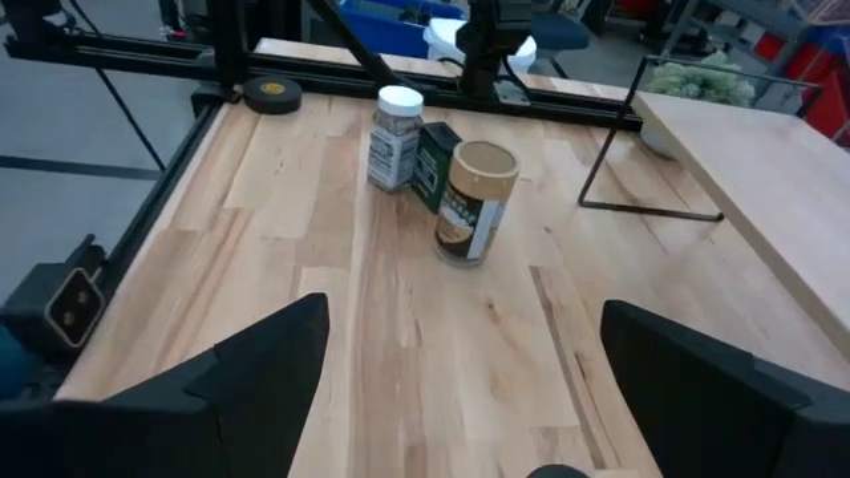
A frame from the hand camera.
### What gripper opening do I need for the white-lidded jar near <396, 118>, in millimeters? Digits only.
51

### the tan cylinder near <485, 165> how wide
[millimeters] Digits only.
54

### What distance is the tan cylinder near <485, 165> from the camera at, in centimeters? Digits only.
37.6

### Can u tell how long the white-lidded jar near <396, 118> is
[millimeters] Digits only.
110

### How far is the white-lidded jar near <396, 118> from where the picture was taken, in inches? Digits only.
17.0

